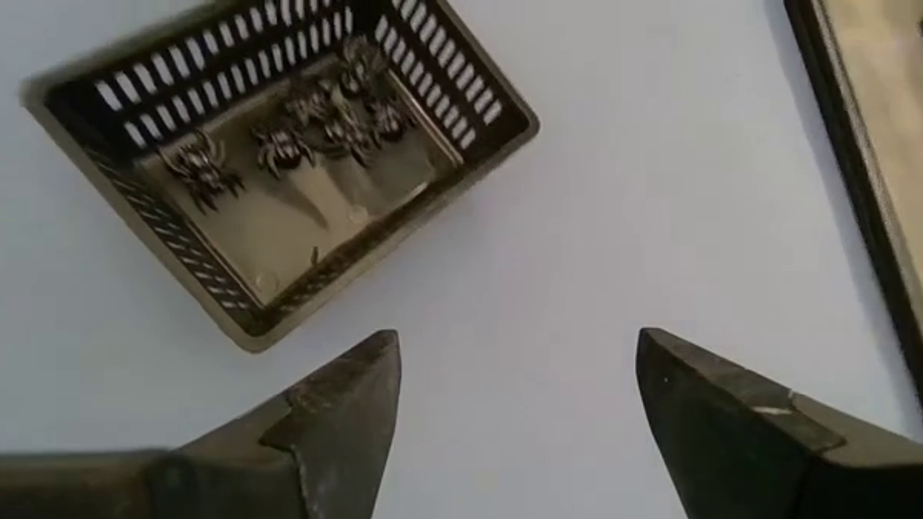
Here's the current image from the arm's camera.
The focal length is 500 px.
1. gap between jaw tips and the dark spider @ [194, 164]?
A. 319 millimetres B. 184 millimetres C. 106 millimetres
B
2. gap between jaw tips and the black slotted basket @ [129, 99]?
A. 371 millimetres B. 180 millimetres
B
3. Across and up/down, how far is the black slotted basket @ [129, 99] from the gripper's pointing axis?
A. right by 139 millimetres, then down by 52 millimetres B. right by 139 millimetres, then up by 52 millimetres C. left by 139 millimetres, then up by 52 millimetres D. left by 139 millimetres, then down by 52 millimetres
C
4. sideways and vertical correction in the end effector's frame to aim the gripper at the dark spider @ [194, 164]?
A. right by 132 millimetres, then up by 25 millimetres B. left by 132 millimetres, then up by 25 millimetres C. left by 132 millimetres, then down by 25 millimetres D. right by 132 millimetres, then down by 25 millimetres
B
